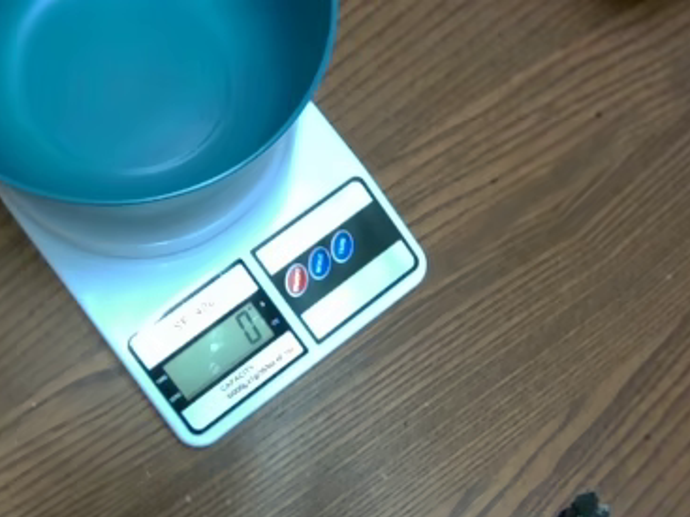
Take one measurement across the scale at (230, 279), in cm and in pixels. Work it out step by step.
True span ≈ 15.0 cm
Edge pixels: (93, 321), (341, 138)
Span in pixels = √((341 - 93)² + (321 - 138)²) = 308 px
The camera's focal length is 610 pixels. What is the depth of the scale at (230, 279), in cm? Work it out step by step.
Distance from the camera = focal length × true span / span in pixels = 610 × 15.0 / 308 = 29.7 cm
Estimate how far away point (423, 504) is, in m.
0.305
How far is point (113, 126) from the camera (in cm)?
27.7
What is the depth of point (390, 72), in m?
0.336
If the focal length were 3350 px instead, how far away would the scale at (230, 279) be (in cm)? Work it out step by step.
Distance from the camera = focal length × true span / span in pixels = 3350 × 15.0 / 308 = 163.1 cm
